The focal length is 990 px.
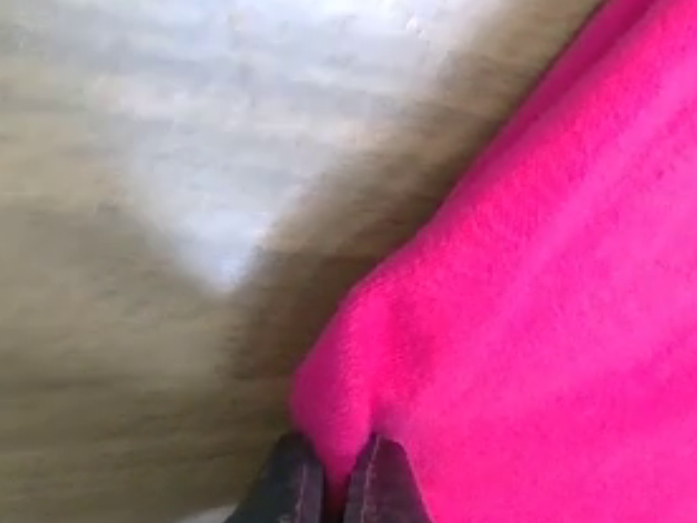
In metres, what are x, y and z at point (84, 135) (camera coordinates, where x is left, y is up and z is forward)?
(0.031, 0.015, 0.118)

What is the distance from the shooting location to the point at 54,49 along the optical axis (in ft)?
0.372

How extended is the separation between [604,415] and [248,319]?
73 millimetres

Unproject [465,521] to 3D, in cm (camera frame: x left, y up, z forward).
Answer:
(-2.0, -4.4, 16.5)

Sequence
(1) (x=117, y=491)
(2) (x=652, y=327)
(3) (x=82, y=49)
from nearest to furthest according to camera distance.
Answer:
(3) (x=82, y=49), (1) (x=117, y=491), (2) (x=652, y=327)

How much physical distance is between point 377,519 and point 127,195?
50 millimetres

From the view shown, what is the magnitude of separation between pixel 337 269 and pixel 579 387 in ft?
0.175

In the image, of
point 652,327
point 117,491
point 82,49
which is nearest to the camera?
point 82,49

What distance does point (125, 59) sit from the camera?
0.117m

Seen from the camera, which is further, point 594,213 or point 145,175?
point 594,213

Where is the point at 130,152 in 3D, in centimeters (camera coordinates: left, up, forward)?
(2.6, 1.3, 12.1)

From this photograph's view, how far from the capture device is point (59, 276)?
0.122 metres

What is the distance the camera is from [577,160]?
145 millimetres

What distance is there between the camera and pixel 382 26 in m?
0.131

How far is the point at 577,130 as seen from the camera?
144 mm

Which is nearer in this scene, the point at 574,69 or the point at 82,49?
the point at 82,49

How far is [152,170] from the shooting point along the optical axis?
0.404ft

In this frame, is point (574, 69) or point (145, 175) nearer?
point (145, 175)

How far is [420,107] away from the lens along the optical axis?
13.8cm

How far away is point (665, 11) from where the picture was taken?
0.482 ft

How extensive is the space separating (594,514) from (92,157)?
0.115 m

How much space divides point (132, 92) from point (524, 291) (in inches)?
2.57
